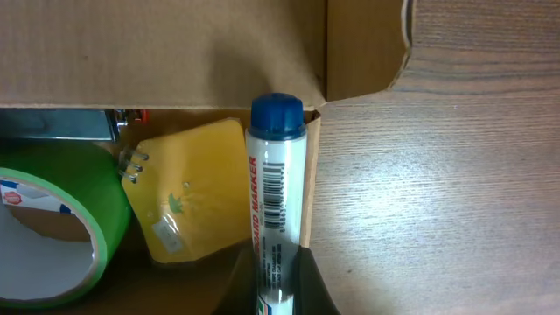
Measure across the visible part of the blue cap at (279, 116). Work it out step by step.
True span ≈ 1.4 cm
Opposite edges: (251, 116), (303, 116)
Span in pixels = 303 - 251 = 52 px
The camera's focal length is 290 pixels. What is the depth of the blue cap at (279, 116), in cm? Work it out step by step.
Distance = focal length * true span / span in pixels = 290 * 1.4 / 52 = 7.8 cm
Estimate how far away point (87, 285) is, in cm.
15.7
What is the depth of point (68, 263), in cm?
17.7
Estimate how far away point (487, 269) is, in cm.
27.3
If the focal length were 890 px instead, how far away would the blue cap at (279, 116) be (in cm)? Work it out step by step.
Distance = focal length * true span / span in pixels = 890 * 1.4 / 52 = 24.0 cm
